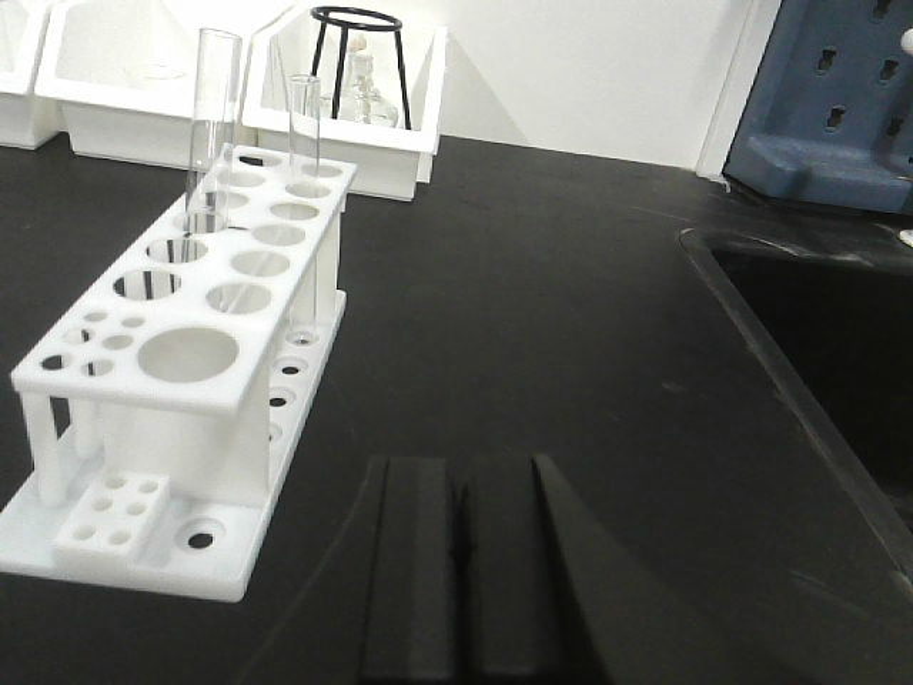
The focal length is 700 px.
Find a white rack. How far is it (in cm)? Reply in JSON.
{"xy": [187, 386], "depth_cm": 22.3}
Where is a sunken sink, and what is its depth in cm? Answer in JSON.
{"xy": [828, 341], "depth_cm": 66.5}
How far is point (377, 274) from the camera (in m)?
0.50
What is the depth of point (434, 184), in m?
0.67
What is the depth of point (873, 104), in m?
0.78
